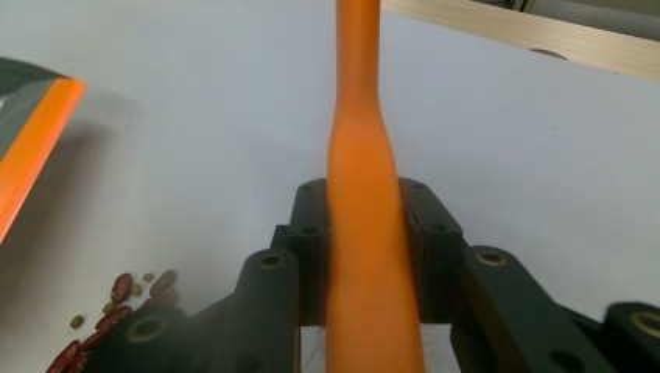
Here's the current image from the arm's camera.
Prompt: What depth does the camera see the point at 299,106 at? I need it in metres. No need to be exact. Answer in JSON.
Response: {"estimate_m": 0.24}

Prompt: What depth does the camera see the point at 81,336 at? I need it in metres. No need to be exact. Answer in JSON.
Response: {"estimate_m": 0.16}

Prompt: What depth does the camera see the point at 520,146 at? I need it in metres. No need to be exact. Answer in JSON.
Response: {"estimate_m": 0.21}

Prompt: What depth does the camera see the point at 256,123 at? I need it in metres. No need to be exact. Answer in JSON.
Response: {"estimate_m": 0.24}

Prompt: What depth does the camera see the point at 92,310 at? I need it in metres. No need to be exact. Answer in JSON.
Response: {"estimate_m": 0.16}

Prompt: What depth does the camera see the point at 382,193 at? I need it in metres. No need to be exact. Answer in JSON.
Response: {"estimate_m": 0.09}

